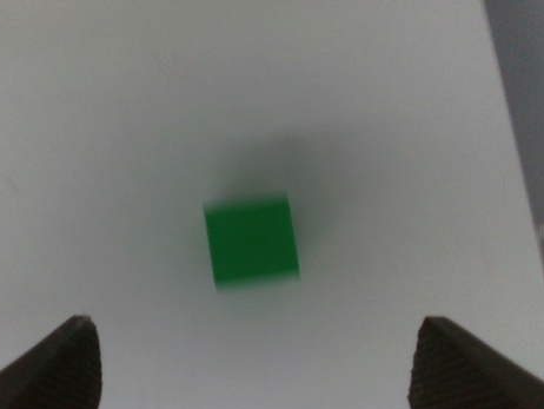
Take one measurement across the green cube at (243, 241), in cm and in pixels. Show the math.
Physical size ≈ 4.8 cm
Opposite edges: (208, 247), (293, 234)
Size in the image = sqrt((293 - 208)^2 + (247 - 234)^2) = 86 px
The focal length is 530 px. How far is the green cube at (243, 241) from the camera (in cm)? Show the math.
Distance = focal length * physical size / size in the image = 530 * 4.8 / 86 = 29.6 cm
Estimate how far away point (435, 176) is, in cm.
34.7
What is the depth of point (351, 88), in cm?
35.4
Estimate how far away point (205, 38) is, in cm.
35.9
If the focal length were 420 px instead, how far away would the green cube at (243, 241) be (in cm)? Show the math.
Distance = focal length * physical size / size in the image = 420 * 4.8 / 86 = 23.4 cm
